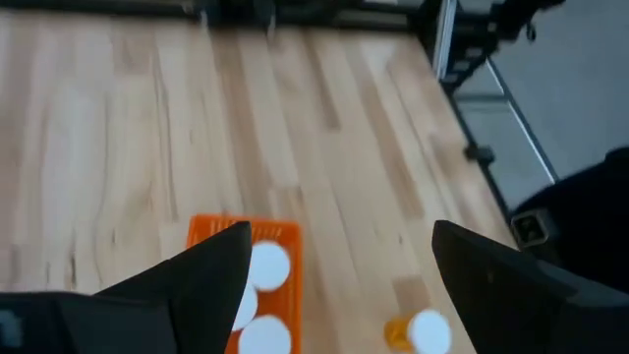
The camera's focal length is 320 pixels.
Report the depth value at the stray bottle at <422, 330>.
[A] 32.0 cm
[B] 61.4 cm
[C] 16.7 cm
A
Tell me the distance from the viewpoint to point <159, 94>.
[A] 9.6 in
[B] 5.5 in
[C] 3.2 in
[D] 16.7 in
D
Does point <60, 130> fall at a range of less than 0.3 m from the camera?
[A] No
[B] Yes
A
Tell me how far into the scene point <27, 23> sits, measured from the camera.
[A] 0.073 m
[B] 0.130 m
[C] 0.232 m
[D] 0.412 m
D
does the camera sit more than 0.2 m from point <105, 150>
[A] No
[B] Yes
B
